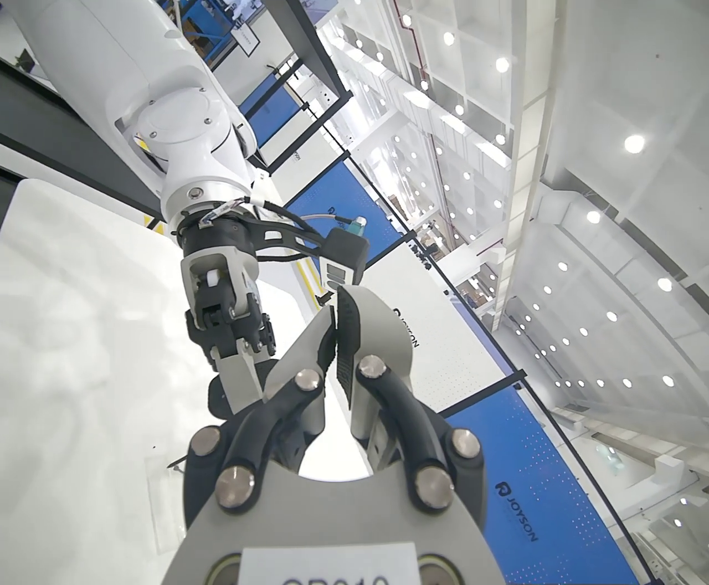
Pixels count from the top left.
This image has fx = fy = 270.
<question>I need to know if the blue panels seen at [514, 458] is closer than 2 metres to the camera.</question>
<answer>Yes</answer>
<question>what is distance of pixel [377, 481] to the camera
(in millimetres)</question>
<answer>57 millimetres</answer>
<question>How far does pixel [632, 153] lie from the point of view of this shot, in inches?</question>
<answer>81.9 inches</answer>
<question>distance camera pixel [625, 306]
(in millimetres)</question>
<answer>2942 millimetres</answer>
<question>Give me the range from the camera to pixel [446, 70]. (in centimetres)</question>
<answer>315.8 centimetres</answer>
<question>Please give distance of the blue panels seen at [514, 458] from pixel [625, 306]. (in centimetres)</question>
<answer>308.1 centimetres</answer>
